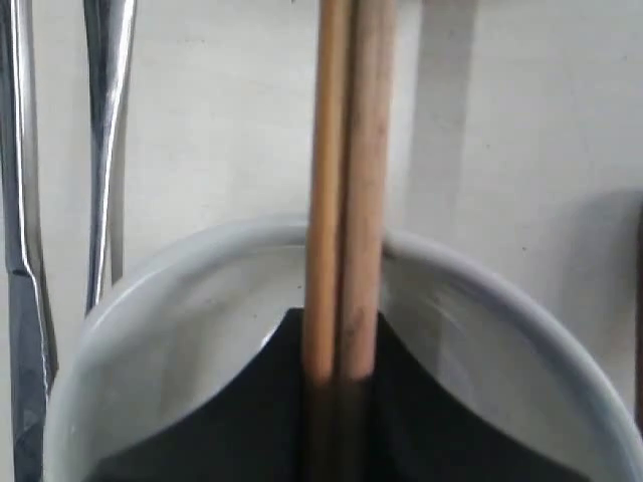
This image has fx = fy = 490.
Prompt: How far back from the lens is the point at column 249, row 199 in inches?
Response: The point at column 249, row 199 sits about 6.0 in away.

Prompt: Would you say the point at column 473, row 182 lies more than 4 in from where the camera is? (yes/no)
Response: Yes.

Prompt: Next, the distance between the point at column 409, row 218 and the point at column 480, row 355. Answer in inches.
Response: I'd say 1.7 in.

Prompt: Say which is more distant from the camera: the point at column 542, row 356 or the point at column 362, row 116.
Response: the point at column 542, row 356

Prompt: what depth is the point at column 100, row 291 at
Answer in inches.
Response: Its depth is about 6.7 in.

